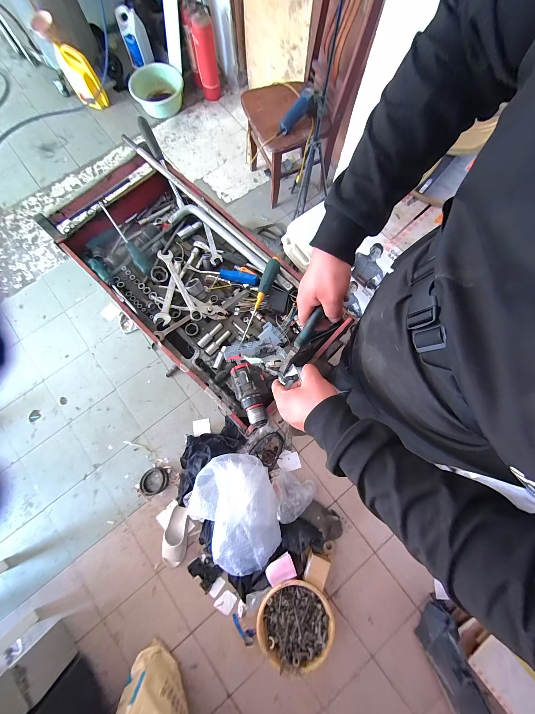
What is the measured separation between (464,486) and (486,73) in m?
0.427

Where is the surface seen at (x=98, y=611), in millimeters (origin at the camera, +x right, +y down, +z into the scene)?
(-799, 1206, 1114)

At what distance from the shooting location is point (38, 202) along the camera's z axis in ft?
5.121

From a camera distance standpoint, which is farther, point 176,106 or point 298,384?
point 176,106

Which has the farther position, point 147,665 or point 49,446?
point 49,446

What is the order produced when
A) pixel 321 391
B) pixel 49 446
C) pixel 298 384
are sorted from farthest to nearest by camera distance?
pixel 49 446
pixel 298 384
pixel 321 391

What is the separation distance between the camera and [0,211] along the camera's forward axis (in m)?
1.546

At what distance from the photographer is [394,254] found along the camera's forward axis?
34.66 inches

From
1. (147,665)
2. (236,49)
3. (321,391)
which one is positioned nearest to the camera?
(321,391)

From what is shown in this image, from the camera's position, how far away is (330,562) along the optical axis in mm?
1108

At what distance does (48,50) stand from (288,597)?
3405mm

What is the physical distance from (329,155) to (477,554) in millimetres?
1895

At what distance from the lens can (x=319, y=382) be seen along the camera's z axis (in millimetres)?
356

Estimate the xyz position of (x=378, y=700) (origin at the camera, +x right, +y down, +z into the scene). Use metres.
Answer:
(0.496, 1.537, 1.054)

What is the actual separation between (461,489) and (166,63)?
2.740 m

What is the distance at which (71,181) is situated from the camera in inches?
63.32

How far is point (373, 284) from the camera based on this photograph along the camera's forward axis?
3.517 ft

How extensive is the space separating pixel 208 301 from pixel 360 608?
61.29 inches

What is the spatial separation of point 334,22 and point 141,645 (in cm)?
291.0

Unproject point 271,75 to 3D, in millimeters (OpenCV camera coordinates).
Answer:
(31, -1981, 1658)

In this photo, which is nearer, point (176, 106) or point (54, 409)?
point (54, 409)

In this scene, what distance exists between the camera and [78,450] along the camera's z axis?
1.270m

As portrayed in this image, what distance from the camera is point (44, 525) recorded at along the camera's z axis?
1.202 m
